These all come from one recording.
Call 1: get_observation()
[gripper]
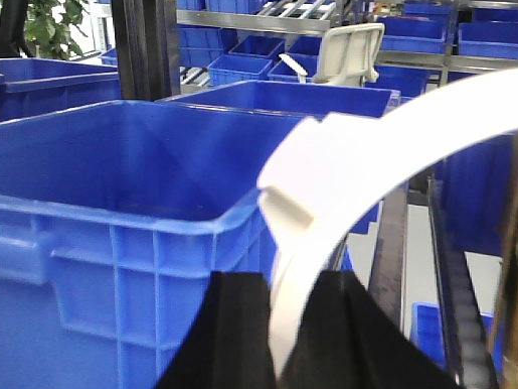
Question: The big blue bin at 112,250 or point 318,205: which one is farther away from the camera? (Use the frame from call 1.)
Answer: the big blue bin at 112,250

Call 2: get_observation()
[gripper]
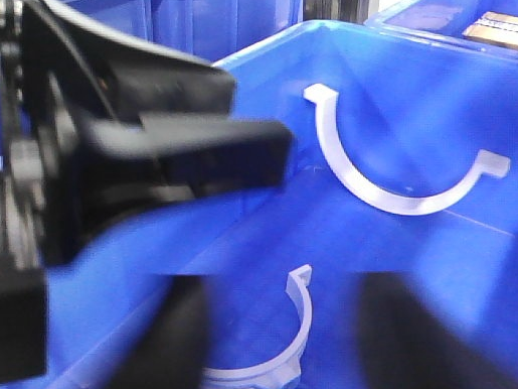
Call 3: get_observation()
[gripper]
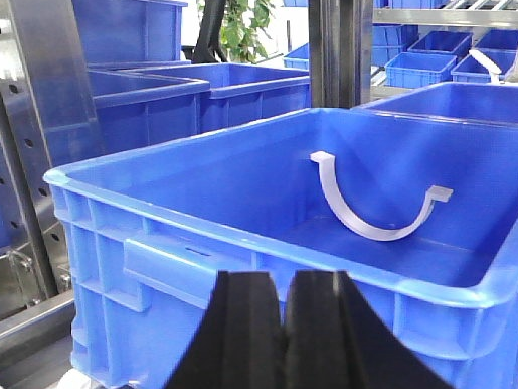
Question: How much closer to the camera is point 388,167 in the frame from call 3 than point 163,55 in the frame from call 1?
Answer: 367 mm

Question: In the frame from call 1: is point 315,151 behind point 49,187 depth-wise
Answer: no

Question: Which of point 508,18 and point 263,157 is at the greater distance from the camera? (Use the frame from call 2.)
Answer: point 508,18

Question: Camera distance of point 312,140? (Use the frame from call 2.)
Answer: around 530 mm

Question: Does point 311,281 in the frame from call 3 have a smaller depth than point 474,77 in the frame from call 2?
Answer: yes

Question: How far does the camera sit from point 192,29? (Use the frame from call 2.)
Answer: around 613 mm

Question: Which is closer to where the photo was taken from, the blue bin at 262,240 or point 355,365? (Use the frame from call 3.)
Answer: point 355,365

